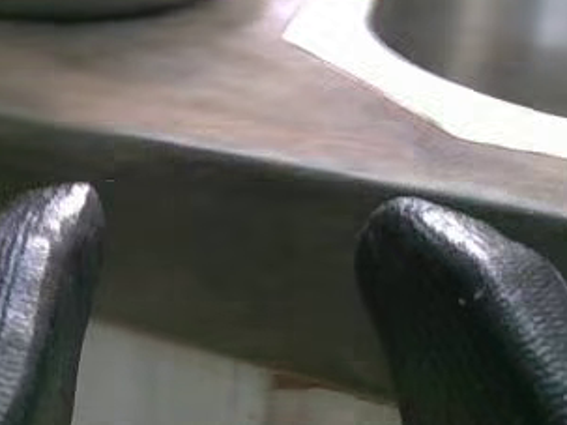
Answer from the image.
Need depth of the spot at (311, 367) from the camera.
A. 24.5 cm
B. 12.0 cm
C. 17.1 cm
A

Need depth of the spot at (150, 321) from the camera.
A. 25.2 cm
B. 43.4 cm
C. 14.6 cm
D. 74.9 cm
A

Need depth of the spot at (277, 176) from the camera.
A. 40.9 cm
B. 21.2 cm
B

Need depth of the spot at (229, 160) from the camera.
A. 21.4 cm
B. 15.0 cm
A

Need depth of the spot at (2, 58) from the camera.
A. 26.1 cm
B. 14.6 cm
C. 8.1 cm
A

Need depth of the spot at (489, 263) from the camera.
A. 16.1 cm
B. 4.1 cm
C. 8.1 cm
C

